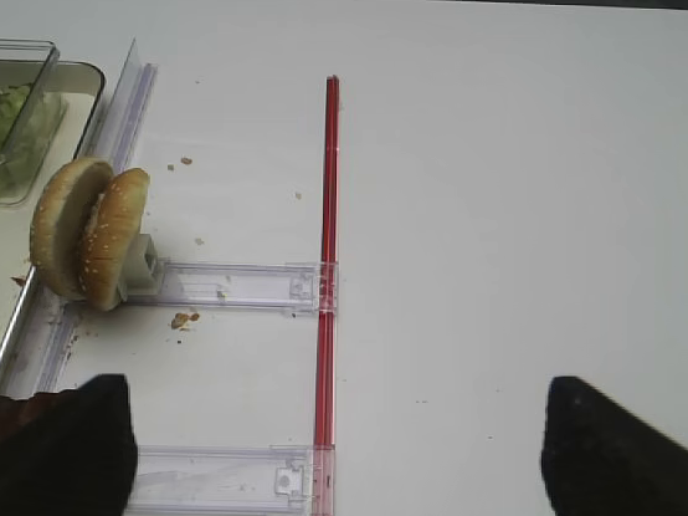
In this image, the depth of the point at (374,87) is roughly 547mm.
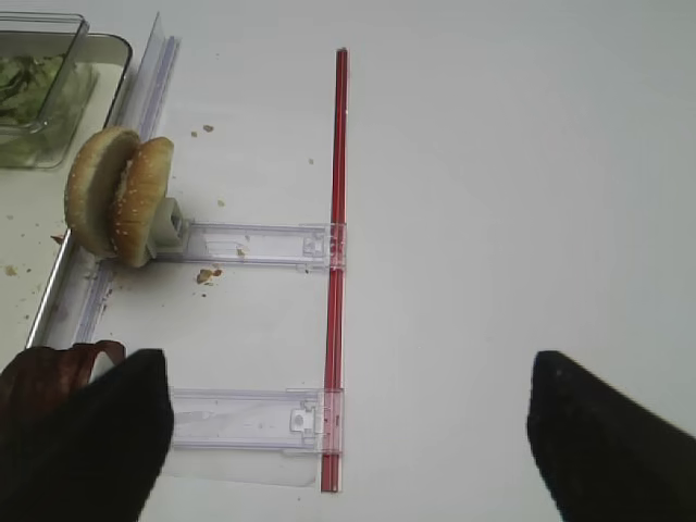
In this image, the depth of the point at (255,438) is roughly 321mm.
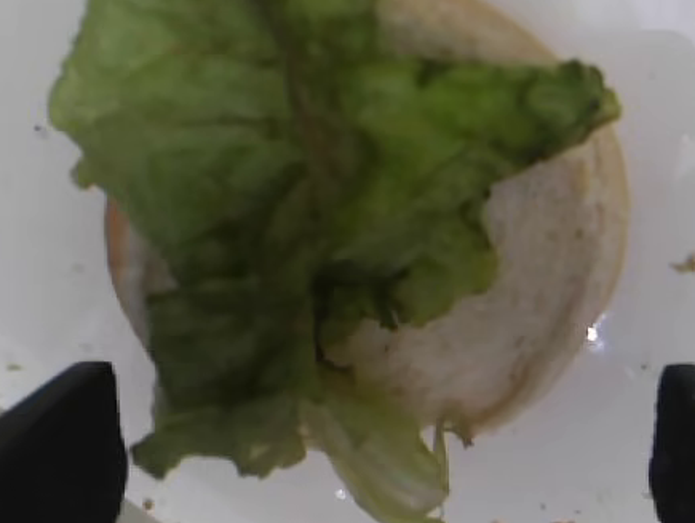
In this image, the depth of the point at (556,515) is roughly 177mm.
